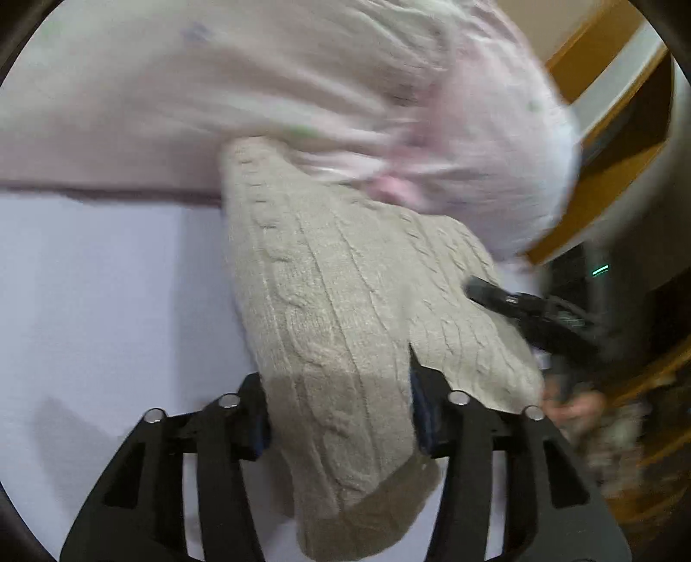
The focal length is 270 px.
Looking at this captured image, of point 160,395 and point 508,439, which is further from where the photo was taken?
point 160,395

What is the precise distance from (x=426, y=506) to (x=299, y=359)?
6.88 inches

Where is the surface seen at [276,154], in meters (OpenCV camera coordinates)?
(-0.045, -0.090, 0.163)

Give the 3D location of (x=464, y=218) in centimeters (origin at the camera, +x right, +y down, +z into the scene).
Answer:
(18.0, -10.0, 35.4)

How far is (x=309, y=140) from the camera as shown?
19.1 cm

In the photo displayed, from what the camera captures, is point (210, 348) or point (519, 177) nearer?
point (210, 348)

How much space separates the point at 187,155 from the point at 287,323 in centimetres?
15.7

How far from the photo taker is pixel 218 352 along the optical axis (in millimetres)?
146

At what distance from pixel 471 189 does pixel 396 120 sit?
155mm

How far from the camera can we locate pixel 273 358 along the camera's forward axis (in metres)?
0.092

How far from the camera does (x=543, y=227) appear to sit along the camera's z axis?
426 millimetres

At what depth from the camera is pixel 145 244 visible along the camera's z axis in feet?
0.497

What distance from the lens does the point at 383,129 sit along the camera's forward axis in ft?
0.732

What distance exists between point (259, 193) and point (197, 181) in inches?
3.81

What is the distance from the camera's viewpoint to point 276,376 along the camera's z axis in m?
0.089

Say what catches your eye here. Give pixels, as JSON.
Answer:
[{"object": "white bed sheet", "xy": [108, 281]}, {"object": "folded beige cable-knit sweater", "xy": [345, 294]}]

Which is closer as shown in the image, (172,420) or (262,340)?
(172,420)

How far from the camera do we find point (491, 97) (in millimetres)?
242
